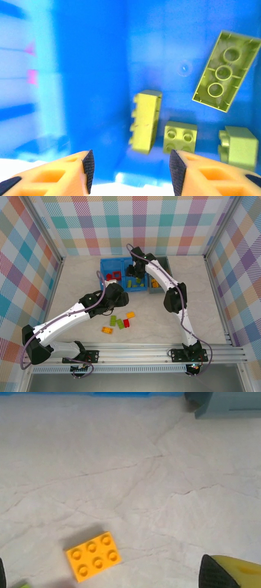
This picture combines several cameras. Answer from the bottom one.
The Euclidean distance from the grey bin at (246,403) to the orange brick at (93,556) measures 10 inches.
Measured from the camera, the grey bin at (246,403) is 13 inches away.
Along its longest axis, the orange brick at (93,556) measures 2 inches.
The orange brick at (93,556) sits 11 inches from the camera.
